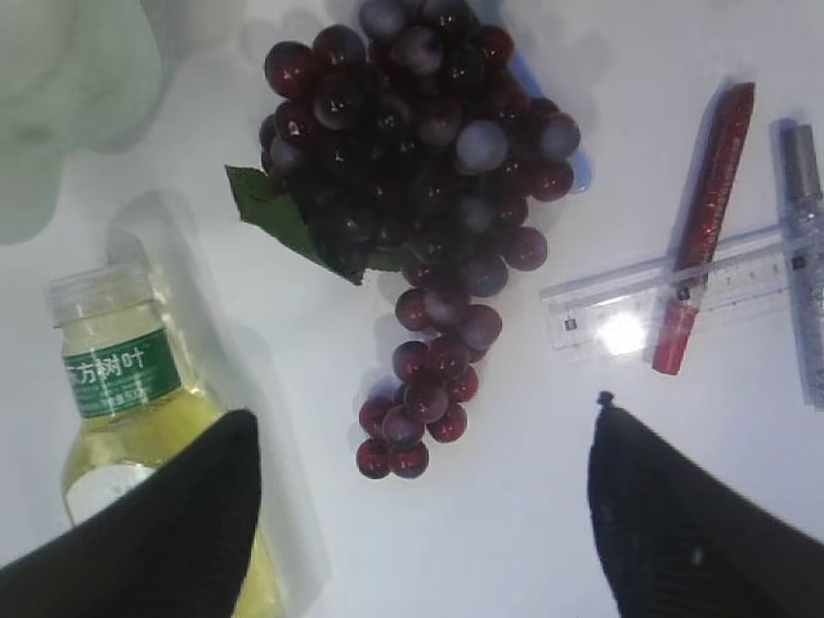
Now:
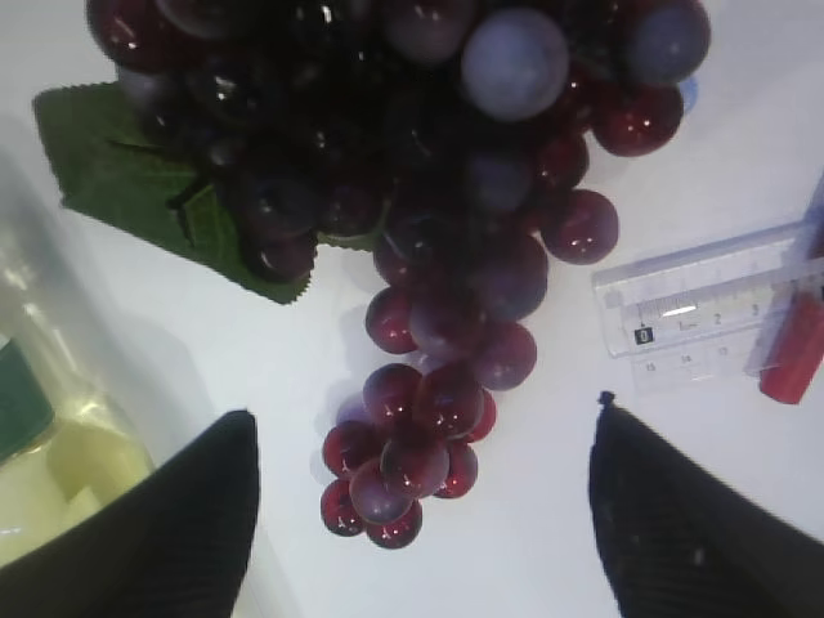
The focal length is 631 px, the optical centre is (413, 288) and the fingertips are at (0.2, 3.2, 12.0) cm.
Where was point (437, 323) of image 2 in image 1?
[441, 298]
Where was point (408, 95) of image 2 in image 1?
[426, 169]
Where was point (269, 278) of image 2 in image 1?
[344, 268]
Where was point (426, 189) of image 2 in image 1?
[436, 221]
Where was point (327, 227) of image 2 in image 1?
[378, 242]
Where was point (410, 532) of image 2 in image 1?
[420, 466]
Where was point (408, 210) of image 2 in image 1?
[426, 232]
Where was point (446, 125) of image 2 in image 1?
[446, 184]
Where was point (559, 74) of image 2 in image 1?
[504, 148]
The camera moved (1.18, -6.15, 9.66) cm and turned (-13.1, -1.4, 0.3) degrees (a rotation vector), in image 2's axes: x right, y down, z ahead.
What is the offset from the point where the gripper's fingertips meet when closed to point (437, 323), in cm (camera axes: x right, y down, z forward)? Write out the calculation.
Same point in image 1: (441, 298)
Lens distortion: small
Without the rotation = (441, 298) rotated by (13.1, 1.4, -0.3) degrees = (457, 151)
Parallax in y = 151 - 323 = -172 px
Pixels from centre = 151 - 288 = -137 px
Depth = (focal length * move down - pixels from centre * move ahead) / parallax = (631 * (-6.15) - (-137) * 9.66) / (-172) = (-3880.65 - (-1323.42)) / (-172) = -2557.23 / (-172) = 14.9 cm
Right of the camera = (x - centre x) * depth / focal length = (437 - 413) * 14.9 / 631 = 0.6 cm
Down from the camera = (y - centre y) * depth / focal length = (323 - 288) * 14.9 / 631 = 0.8 cm
From the fingertips = (right, down, depth) - fingertips = (0.6, 0.8, 14.9) - (0.2, 3.2, 12.0) = (0.4, -2.4, 2.9) cm
Is that point where the fingertips would close? no
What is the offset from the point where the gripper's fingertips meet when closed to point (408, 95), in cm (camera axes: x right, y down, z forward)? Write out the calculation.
Same point in image 1: (426, 169)
Lens distortion: small
Without the rotation = (426, 169) rotated by (13.1, 1.4, -0.3) degrees = (442, 10)
Parallax in y = 10 - 95 = -85 px
Pixels from centre = 10 - 288 = -278 px
Depth = (focal length * move down - pixels from centre * move ahead) / parallax = (631 * (-6.15) - (-278) * 9.66) / (-85) = (-3880.65 - (-2685.48)) / (-85) = -1195.17 / (-85) = 14.1 cm
Right of the camera = (x - centre x) * depth / focal length = (408 - 413) * 14.1 / 631 = -0.1 cm
Down from the camera = (y - centre y) * depth / focal length = (95 - 288) * 14.1 / 631 = -4.3 cm
From the fingertips = (right, down, depth) - fingertips = (-0.1, -4.3, 14.1) - (0.2, 3.2, 12.0) = (-0.3, -7.5, 2.1) cm
Is that point where the fingertips would close? no
